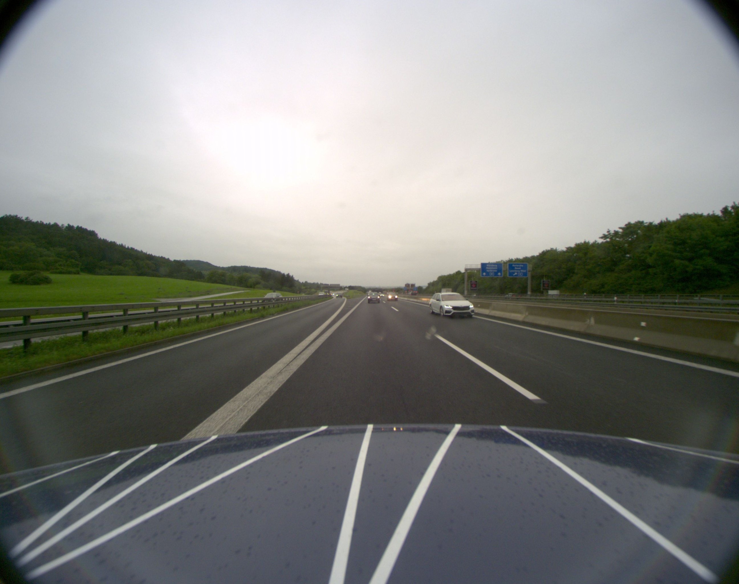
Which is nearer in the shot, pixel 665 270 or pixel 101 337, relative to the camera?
pixel 101 337

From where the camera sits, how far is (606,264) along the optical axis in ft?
164

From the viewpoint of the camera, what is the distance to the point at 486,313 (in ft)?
52.3

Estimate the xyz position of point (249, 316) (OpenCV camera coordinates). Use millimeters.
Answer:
(-7945, 1388, 16899)

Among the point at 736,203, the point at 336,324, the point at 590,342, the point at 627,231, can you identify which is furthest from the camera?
the point at 627,231

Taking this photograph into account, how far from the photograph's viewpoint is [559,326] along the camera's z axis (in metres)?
9.88

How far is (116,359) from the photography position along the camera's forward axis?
733 cm

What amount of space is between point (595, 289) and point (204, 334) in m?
63.2

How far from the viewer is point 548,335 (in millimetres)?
9263

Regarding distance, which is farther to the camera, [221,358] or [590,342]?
[590,342]

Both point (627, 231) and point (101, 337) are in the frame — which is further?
point (627, 231)

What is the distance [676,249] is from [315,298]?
173 ft

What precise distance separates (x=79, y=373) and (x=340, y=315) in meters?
13.9

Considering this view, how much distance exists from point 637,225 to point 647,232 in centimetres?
422

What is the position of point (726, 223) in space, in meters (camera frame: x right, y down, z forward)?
(46.07, -9.16, 33.62)

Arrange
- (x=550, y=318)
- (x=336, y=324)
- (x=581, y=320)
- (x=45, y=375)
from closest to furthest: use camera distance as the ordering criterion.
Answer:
(x=45, y=375)
(x=581, y=320)
(x=550, y=318)
(x=336, y=324)

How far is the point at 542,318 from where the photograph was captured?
1088 centimetres

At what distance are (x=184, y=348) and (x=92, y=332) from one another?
2.32 metres

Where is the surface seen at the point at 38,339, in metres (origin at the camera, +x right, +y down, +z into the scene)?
(-8.12, 1.09, 6.34)

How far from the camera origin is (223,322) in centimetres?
1344

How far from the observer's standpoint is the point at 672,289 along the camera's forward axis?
1518 inches

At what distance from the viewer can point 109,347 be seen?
25.9ft

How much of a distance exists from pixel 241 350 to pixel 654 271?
180 feet
